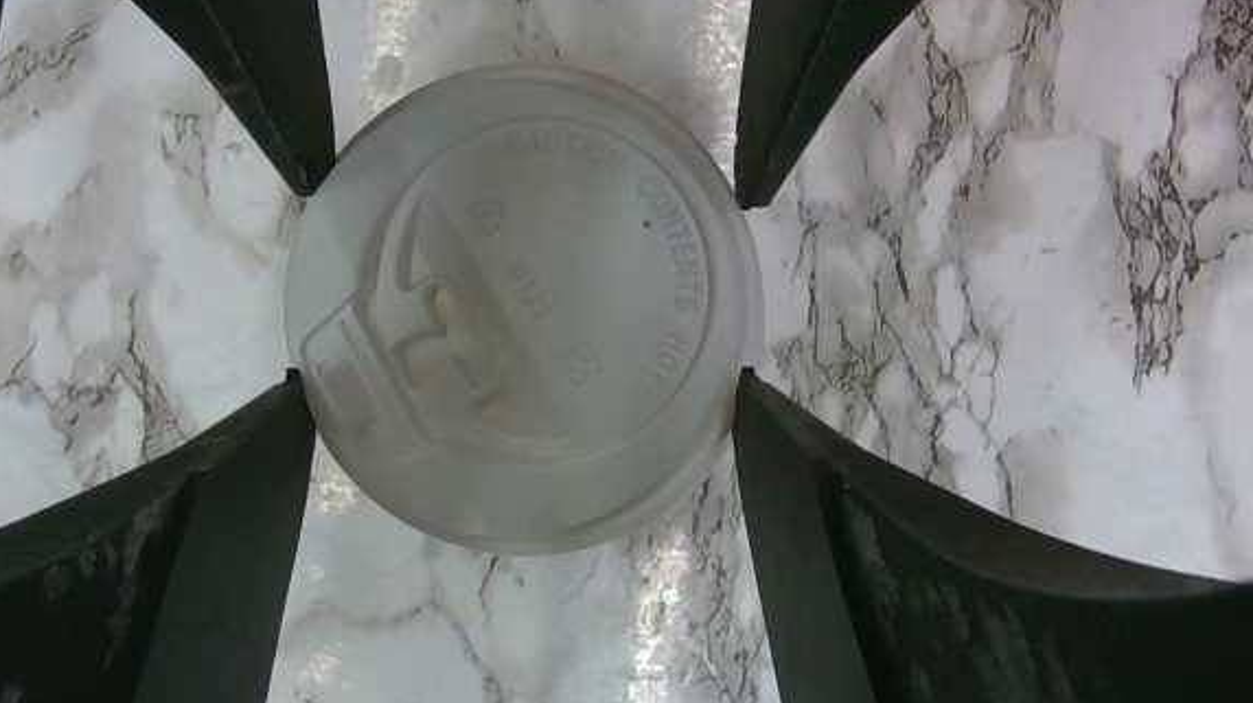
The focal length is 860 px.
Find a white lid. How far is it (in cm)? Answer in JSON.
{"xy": [524, 283], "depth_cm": 14.3}
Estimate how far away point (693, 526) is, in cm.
26.7
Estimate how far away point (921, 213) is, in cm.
26.4
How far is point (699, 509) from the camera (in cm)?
26.6
